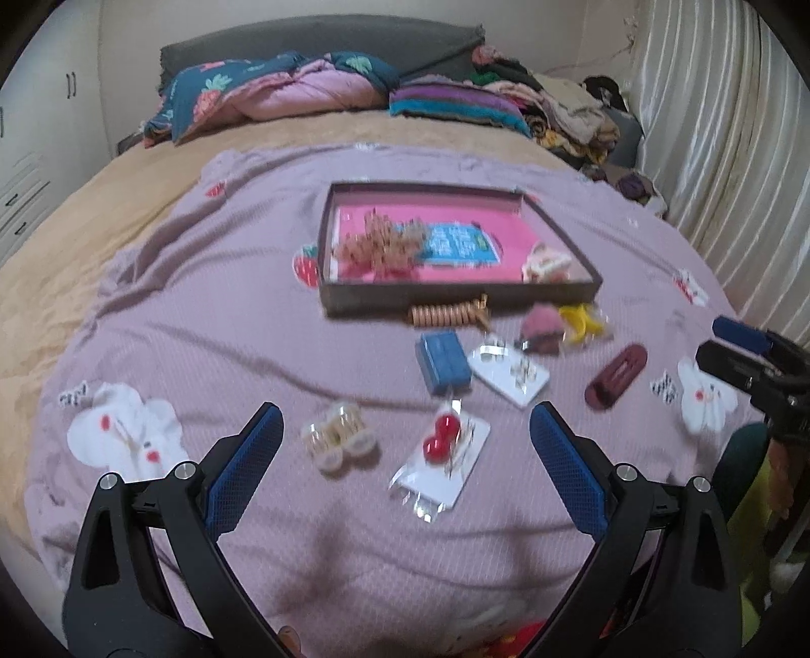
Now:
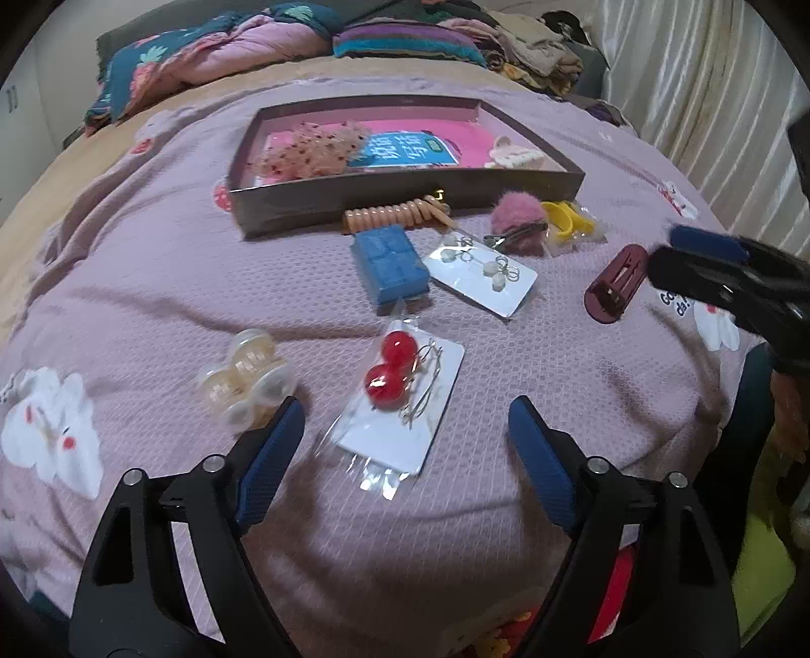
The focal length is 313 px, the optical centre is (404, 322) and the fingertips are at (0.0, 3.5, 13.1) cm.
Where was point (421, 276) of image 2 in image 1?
[467, 374]
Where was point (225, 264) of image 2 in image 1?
[314, 340]
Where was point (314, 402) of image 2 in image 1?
[383, 454]
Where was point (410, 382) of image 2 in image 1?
[453, 447]
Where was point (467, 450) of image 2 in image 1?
[485, 494]
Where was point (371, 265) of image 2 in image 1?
[432, 363]
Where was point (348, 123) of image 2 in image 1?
[414, 222]
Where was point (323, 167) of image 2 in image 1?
[394, 266]
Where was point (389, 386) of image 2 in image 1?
[439, 449]
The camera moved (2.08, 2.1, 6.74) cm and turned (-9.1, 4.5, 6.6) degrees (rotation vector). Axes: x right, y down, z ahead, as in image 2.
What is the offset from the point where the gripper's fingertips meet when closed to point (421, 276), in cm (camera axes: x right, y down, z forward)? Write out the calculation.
In image 1: (467, 374)
Lens distortion: small
Corrected for the turn = (467, 374) rotated by (9.1, -4.5, -6.6) degrees = (444, 318)
Shift in y = 318 - 276 = 42 px
Pixels from centre = 318 - 322 = -4 px
Depth = (focal length * move down - pixels from centre * move ahead) / shift = (313 * 2.1 - (-4) * 6.74) / 42 = (657.3 - (-26.96)) / 42 = 684.26 / 42 = 16.3 cm
Right of the camera = (x - centre x) * depth / focal length = (421 - 404) * 16.3 / 313 = 0.9 cm
Down from the camera = (y - centre y) * depth / focal length = (276 - 322) * 16.3 / 313 = -2.4 cm
From the fingertips = (right, down, depth) - fingertips = (0.9, -2.4, 16.3) - (0.0, 3.5, 13.1) = (0.9, -5.9, 3.2) cm
Between the fingers? no
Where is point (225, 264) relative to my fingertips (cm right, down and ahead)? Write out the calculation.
In image 1: (314, 340)
Lens distortion: too large to triangulate
Estimated depth ~ 17.7 cm
Right of the camera ~ -11.7 cm
Down from the camera ~ -3.8 cm
From the fingertips = (right, down, depth) - fingertips = (-11.7, -3.8, 17.7) - (0.0, 3.5, 13.1) = (-11.7, -7.3, 4.6) cm
Between the fingers? no
